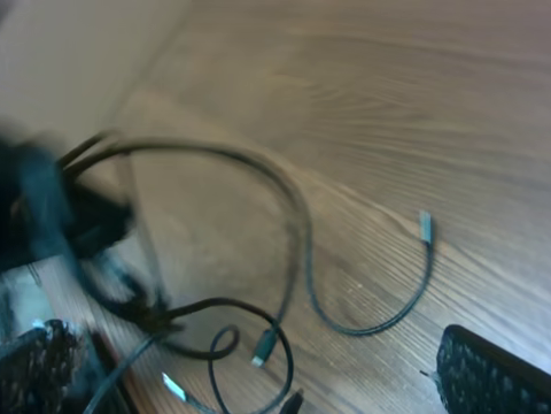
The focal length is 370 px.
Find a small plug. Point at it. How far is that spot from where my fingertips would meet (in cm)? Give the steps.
Where the fingertips would meet: pixel (261, 342), depth: about 9.5 cm
Small plug: pixel (266, 343), depth: about 40.4 cm
Ahead = object depth - fingertip depth = 40.4 - 9.5 = 30.9 cm
Right of the fingertips: about 0.6 cm
Down from the fingertips: about 11.5 cm
Straight-line distance = sqrt(ahead^2 + right^2 + down^2) = sqrt(30.9^2 + 0.6^2 + 11.5^2) = 33.0 cm
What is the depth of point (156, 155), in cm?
68.0
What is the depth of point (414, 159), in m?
0.408
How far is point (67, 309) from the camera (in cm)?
61.9
